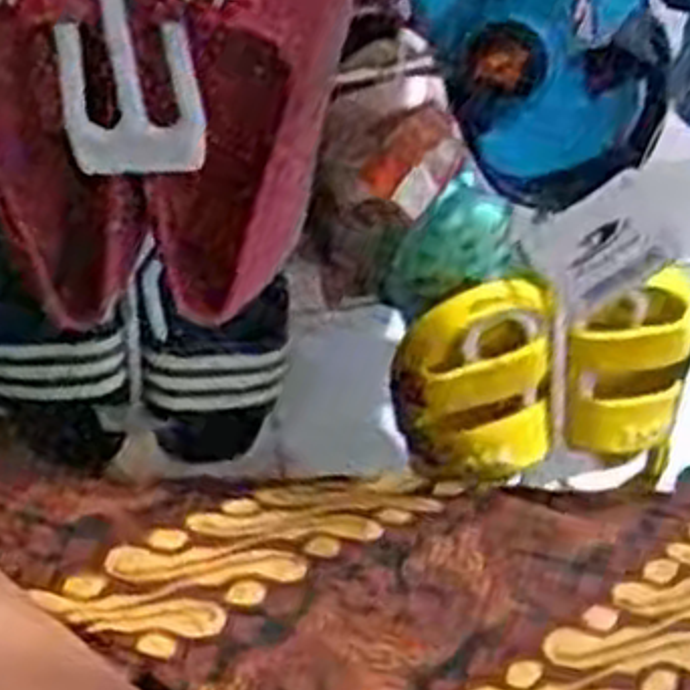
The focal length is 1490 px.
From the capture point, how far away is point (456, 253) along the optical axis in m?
0.714

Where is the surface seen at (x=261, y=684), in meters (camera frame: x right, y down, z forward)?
(-0.023, 0.092, 0.406)

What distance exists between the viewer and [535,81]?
0.416 m

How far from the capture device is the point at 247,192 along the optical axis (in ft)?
1.496

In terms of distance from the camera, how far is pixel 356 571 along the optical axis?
17.20 inches

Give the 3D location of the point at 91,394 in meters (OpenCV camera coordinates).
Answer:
(-0.123, 0.024, 0.728)

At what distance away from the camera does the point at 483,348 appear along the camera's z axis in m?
0.673

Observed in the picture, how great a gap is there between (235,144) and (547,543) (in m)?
0.156

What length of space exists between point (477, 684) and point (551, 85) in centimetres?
17.2

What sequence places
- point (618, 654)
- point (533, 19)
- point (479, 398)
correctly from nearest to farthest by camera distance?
point (533, 19)
point (618, 654)
point (479, 398)

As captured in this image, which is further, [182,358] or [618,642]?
[182,358]

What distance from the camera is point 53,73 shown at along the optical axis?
0.428 m

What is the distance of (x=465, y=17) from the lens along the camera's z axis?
0.417 m

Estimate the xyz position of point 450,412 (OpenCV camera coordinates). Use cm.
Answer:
(5.0, 3.2, 69.9)

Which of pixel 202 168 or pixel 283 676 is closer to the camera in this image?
pixel 283 676

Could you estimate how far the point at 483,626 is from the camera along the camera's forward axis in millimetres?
438

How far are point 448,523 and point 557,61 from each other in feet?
0.476

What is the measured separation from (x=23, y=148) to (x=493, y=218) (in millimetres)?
284

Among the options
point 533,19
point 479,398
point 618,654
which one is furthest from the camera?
point 479,398

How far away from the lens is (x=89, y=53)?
421mm

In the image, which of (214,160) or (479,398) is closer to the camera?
(214,160)

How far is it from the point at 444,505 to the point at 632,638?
70mm

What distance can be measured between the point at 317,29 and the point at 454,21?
4.1 cm
